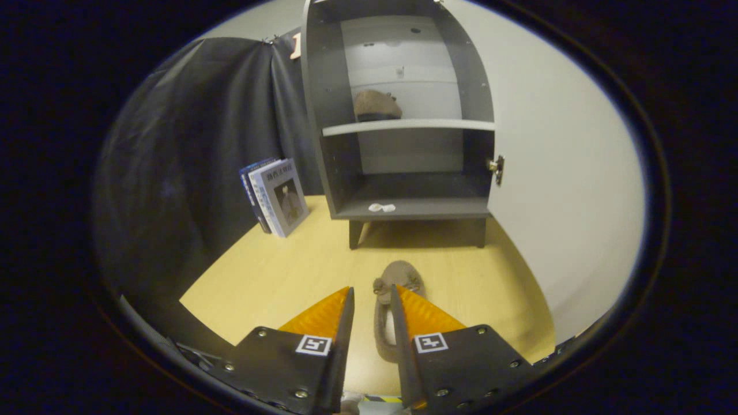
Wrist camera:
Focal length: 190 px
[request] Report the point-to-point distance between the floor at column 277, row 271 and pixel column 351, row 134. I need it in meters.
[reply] 0.488 m
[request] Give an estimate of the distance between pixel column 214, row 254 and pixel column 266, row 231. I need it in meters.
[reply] 0.367 m
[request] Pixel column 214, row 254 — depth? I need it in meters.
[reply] 0.607 m
